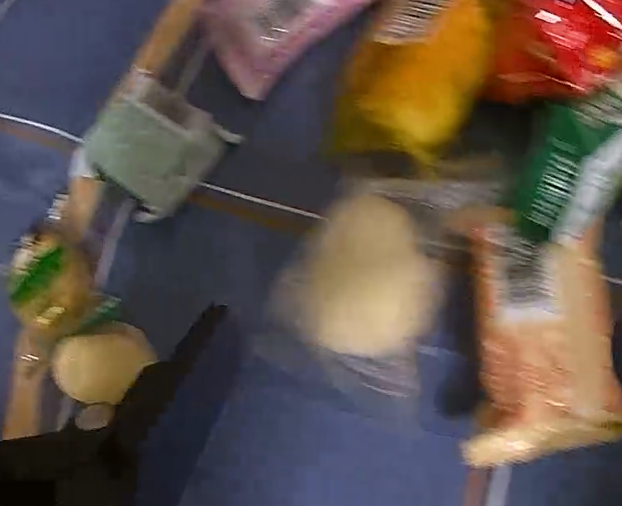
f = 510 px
- depth order the green-and-white packet located at 577,168 vs point 383,28 - farther: point 383,28
- 3D distance between the pale round bun located at 367,276 and the yellow bag located at 418,78 (inches): 3.1
- closer to viewer the pink packet located at 301,4 vs point 438,493: point 438,493
- the pale green packet located at 149,143 or point 443,454 nearer camera: point 443,454
- the yellow bag located at 418,78 depth value (inches): 7.1
- lens-to-pale round bun located at 367,276 distance (inches): 6.3
